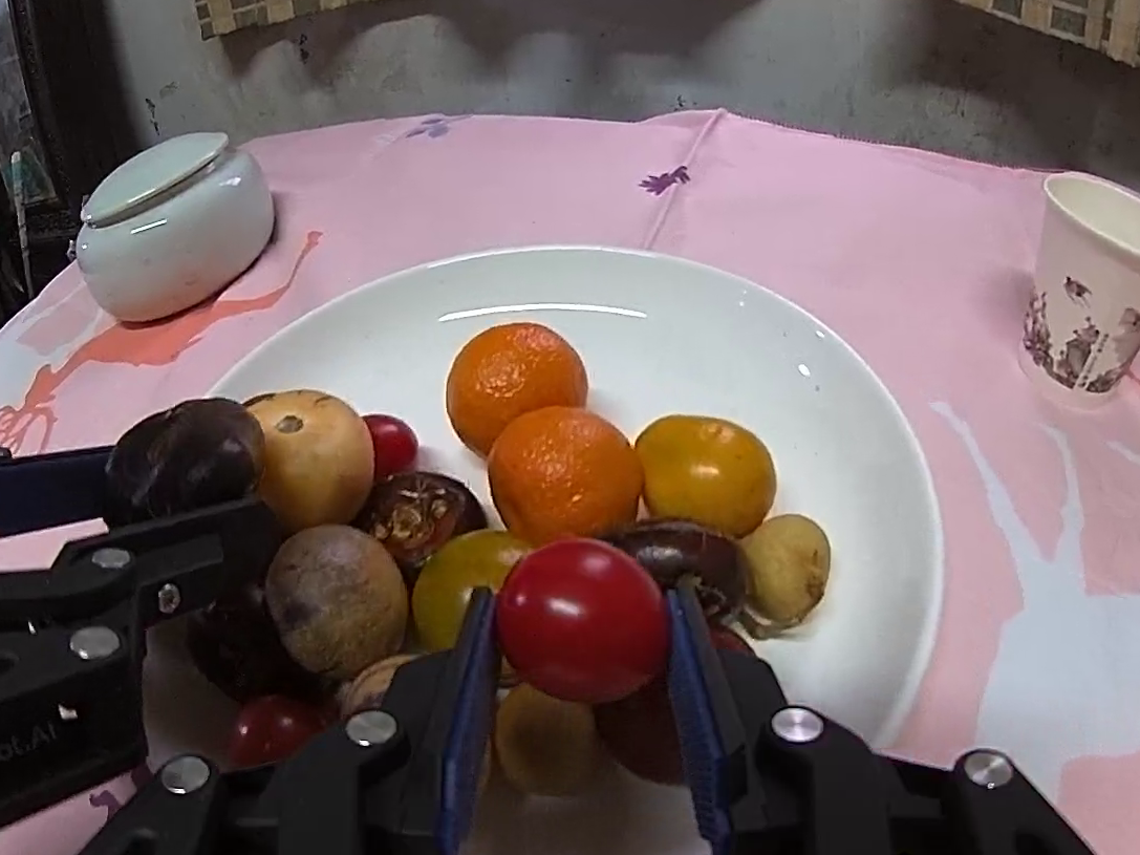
### Depth of the red tomato near (x=580, y=612) from the viewer? Tell me briefly.
Its depth is about 10.6cm.

### the red tomato near (x=580, y=612) how wide
Tell me briefly.
The red tomato near (x=580, y=612): about 3.0cm.

### The paper cup and the dark fruit near (x=195, y=455): which one is nearer to the camera? Tell me briefly.
The dark fruit sits closer.

